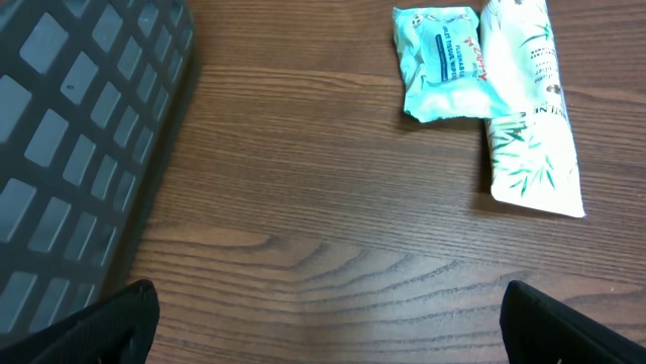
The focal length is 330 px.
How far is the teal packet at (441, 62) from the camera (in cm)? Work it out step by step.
Physical size ≈ 6.5 cm
Edge pixels: (401, 68), (482, 57)
Apparent size = sqrt((482 - 401)^2 + (68 - 57)^2) = 82 px
Depth = focal length * physical size / apparent size = 330 * 6.5 / 82 = 26.2 cm
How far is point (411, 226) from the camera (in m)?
0.242
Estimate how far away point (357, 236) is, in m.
0.243
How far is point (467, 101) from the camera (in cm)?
24.8
